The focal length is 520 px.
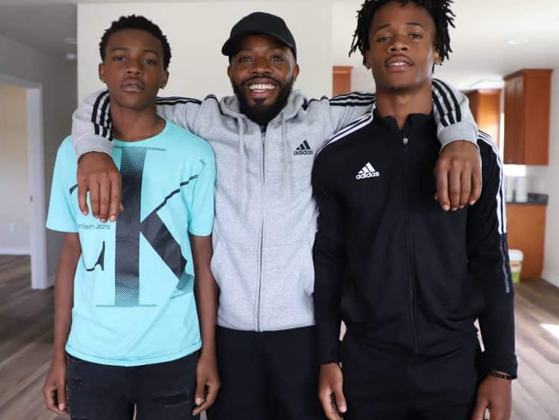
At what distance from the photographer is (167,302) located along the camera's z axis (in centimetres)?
136

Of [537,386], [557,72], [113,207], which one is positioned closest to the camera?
[113,207]

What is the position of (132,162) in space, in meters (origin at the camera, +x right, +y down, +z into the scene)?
(-0.39, -0.13, 1.40)

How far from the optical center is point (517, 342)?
13.4 ft

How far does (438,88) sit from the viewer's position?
138 centimetres

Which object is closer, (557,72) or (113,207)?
(113,207)

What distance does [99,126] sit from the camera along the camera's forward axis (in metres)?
1.36

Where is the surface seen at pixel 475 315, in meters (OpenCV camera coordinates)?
(0.48, 0.26, 1.28)

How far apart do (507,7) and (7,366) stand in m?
4.35

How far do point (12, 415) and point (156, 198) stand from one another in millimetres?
2230

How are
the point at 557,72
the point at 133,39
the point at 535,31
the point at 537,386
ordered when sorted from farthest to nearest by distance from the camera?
the point at 557,72 → the point at 535,31 → the point at 537,386 → the point at 133,39

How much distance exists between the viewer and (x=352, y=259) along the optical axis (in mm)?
1350

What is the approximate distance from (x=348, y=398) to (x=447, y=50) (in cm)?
98

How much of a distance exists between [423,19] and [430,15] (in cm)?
3

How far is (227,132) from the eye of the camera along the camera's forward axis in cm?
151

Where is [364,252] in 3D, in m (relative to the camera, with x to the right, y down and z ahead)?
(0.22, 0.11, 1.32)

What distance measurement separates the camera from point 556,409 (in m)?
2.96

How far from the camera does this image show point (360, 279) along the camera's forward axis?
132cm

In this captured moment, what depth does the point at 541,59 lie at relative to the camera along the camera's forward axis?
5711 mm

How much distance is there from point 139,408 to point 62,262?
437 mm

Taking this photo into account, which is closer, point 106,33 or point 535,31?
point 106,33

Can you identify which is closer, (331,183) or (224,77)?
(331,183)

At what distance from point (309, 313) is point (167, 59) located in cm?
85
